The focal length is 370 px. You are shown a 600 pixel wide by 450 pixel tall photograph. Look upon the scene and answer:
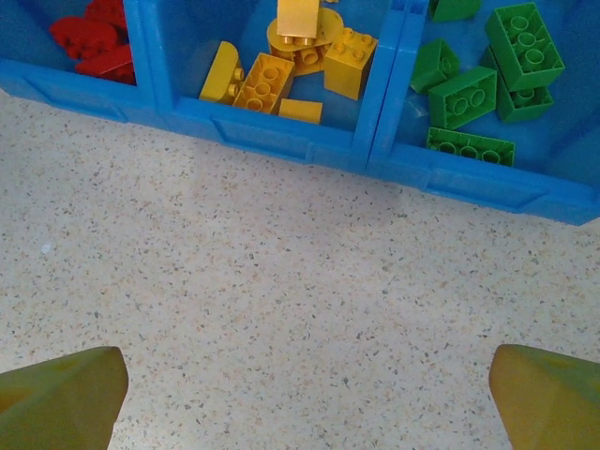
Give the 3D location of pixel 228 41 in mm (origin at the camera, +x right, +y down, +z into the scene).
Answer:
(-63, -162, 316)

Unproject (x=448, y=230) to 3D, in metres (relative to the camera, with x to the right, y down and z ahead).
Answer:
(0.112, 0.001, 0.279)

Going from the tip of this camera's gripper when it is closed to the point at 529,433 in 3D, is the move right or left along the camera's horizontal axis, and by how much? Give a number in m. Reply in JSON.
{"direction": "right", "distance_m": 0.049}

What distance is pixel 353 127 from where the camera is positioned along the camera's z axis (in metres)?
0.305

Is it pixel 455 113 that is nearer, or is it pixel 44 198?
pixel 455 113

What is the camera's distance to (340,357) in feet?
0.840

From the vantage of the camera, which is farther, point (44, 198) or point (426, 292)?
point (44, 198)

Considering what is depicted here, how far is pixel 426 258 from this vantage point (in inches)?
10.78

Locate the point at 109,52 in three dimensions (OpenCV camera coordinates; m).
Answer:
(-0.162, -0.149, 0.306)

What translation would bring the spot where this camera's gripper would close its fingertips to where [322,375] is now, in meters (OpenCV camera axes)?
(0.013, 0.067, 0.160)

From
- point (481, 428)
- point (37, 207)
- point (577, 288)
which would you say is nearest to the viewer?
point (481, 428)

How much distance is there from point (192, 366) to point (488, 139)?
271mm

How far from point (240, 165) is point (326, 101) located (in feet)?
0.302

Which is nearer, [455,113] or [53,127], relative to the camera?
[455,113]

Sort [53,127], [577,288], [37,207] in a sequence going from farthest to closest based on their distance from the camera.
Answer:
[53,127]
[37,207]
[577,288]

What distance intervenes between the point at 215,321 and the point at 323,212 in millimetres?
116

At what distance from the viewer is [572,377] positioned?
71 mm

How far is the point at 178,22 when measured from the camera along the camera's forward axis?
239 mm

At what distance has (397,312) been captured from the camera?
0.263 metres

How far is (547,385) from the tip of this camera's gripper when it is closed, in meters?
0.052

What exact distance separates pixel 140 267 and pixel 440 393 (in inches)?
9.28

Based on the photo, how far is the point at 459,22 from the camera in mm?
333

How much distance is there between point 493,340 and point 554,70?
19.6 cm

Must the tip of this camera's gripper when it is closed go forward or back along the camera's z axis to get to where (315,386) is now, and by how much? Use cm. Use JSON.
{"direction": "forward", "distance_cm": 15.8}

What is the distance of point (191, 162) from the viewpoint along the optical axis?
307 millimetres

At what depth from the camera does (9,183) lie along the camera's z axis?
31.0 centimetres

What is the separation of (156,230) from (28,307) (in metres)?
0.111
